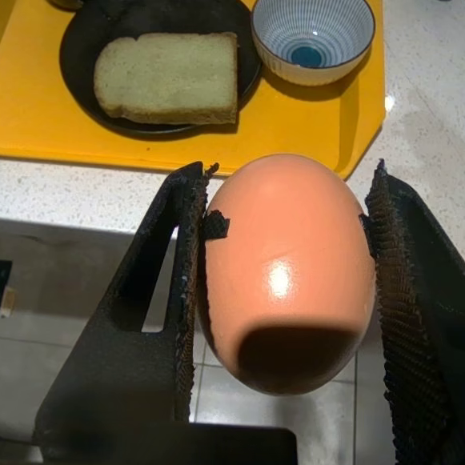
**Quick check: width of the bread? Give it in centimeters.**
13.5 centimeters

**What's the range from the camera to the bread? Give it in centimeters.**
49.2 centimeters

